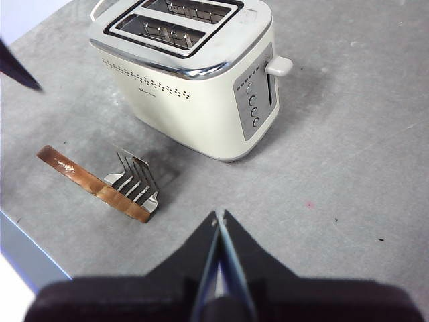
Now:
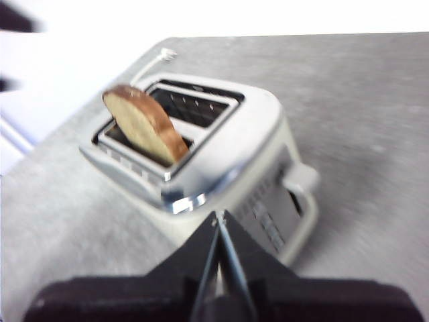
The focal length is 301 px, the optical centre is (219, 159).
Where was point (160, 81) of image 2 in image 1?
out of view
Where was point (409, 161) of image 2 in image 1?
[345, 79]
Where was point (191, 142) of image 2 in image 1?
[203, 33]
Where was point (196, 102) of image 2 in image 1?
[196, 11]
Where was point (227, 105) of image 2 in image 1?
[230, 9]
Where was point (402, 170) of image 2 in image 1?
[340, 84]
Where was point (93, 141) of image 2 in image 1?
[104, 32]
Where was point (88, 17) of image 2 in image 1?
out of view
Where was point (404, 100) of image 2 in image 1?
[346, 37]
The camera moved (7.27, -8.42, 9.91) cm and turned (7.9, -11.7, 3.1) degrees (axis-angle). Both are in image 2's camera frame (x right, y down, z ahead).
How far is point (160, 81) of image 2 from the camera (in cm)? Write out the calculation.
Match in image 1: out of view, so can't triangulate
Estimated depth ≈ 39.5 cm
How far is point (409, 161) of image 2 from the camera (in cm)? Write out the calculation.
Match in image 1: (345, 79)
Lens distortion: small
With the camera's turn undone = (345, 79) rotated by (-7.9, 11.7, -3.1) degrees = (416, 107)
Disparity in y = 107 - 161 = -54 px
Pixels from centre = 107 - 159 = -52 px
Depth = (focal length · move down - pixels from centre · move ahead) / disparity = (301 · (-8.42) - (-52) · 9.91) / (-54) = (-2534.42 - (-515.32)) / (-54) = -2019.1 / (-54) = 37.4 cm
